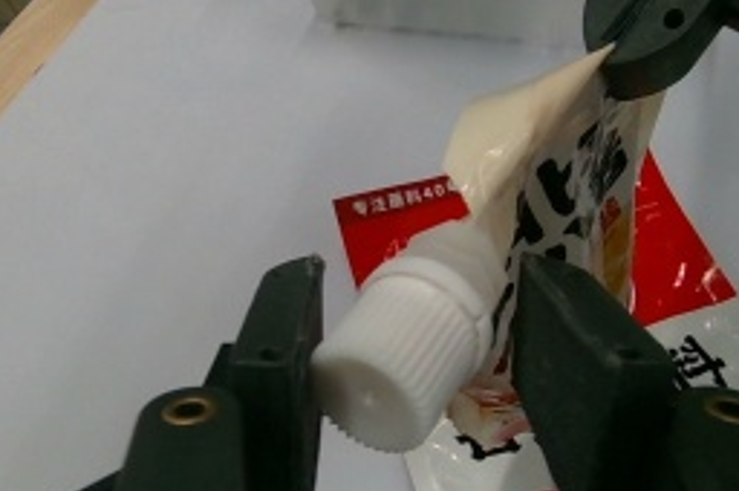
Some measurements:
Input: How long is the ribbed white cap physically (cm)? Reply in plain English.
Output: My estimate is 3.5 cm.
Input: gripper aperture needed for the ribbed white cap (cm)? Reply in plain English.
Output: Probably around 1.9 cm.
